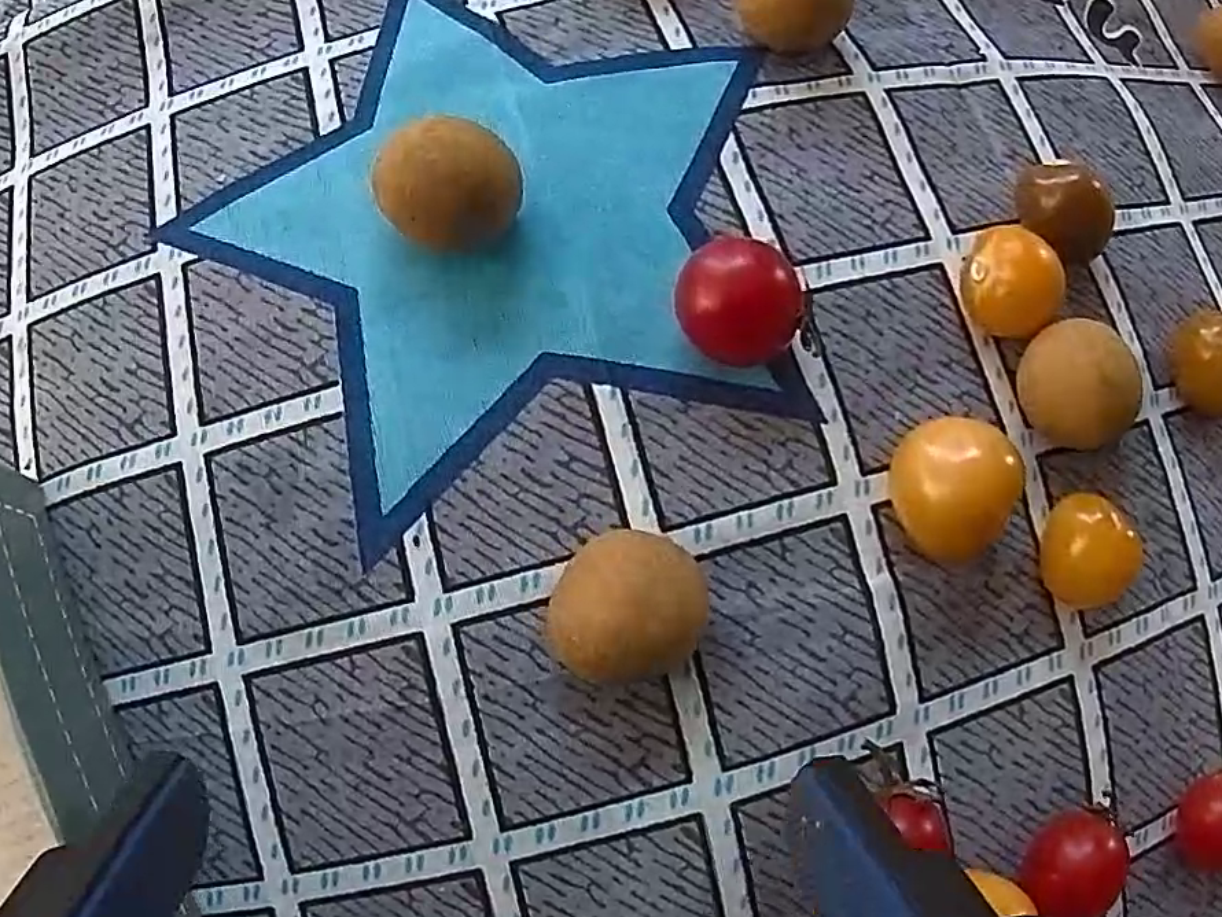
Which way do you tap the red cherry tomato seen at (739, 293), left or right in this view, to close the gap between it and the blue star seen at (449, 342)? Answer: left
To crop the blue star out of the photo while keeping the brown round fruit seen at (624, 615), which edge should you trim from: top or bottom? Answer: top
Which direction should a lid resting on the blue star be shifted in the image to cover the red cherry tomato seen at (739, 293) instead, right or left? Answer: right
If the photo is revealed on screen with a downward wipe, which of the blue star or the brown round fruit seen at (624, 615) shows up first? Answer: the blue star
